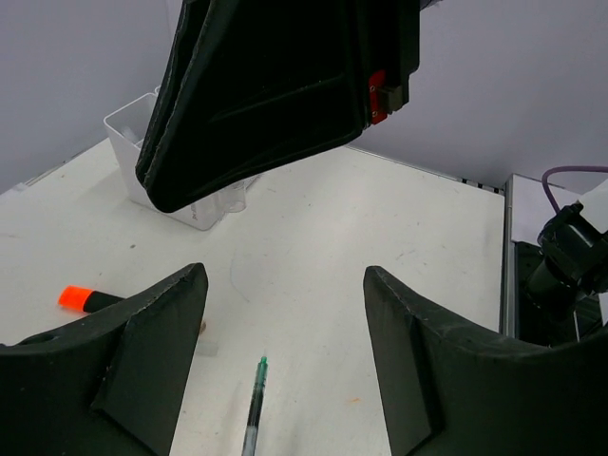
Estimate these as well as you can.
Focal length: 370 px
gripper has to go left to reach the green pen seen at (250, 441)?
yes

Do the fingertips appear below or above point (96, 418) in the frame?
above

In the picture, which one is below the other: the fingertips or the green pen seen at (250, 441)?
the green pen seen at (250, 441)

